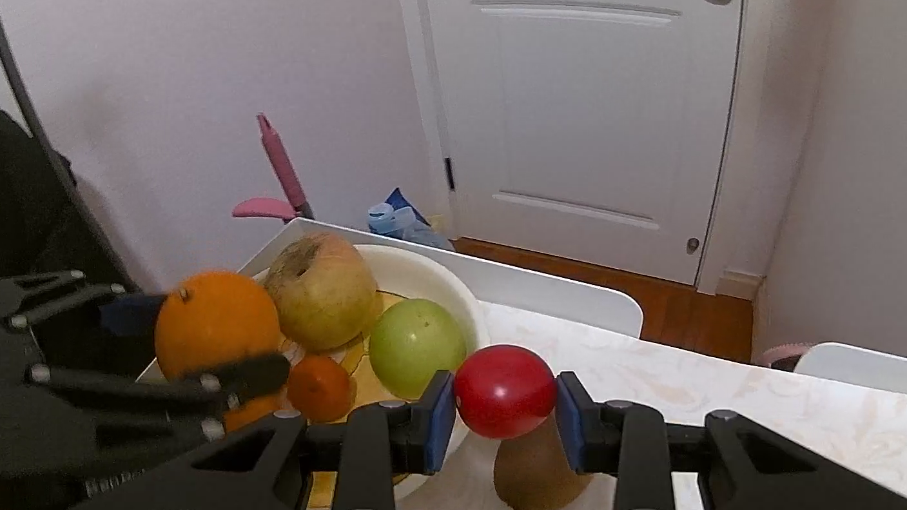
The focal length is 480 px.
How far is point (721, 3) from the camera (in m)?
0.821
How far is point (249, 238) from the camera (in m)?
0.869
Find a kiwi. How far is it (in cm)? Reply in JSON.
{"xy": [541, 476], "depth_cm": 21.1}
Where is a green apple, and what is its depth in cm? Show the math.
Pixel: (418, 347)
Endpoints: (374, 373), (452, 316)
Apparent span = √((452 - 374)² + (373 - 316)²) = 97 px
True span ≈ 5.4 cm
Depth = focal length · true span / apparent span = 480 · 5.4 / 97 = 26.7 cm
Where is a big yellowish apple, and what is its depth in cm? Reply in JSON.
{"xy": [321, 292], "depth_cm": 26.5}
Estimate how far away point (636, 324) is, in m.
0.287
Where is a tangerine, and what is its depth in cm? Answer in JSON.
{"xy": [320, 389], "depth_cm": 24.7}
